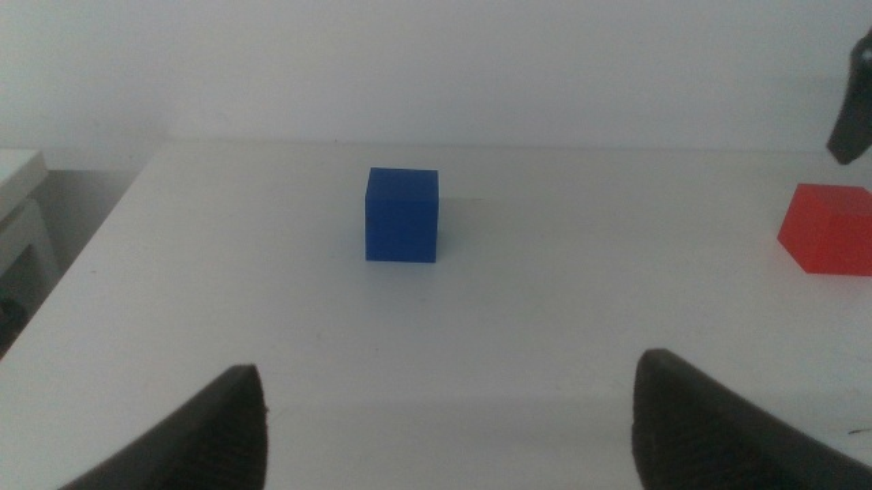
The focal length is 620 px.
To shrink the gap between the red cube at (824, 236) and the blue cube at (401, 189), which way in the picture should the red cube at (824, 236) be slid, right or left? left
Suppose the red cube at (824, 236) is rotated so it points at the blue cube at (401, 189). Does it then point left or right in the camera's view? left
